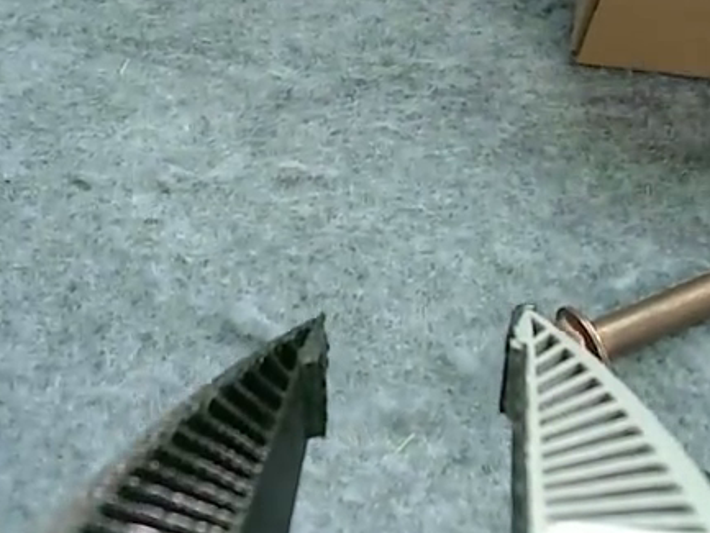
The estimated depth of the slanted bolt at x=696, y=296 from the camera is 6.8 in.
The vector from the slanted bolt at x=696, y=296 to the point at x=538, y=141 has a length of 2.3 in.
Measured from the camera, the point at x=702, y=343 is 7.0 in away.
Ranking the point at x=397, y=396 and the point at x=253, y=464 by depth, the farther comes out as the point at x=397, y=396.
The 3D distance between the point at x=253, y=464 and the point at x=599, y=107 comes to 5.9 in.
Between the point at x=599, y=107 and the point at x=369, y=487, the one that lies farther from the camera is the point at x=599, y=107.
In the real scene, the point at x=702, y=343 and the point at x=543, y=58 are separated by 3.5 in, point to point.
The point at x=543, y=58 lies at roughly 8.3 in from the camera.
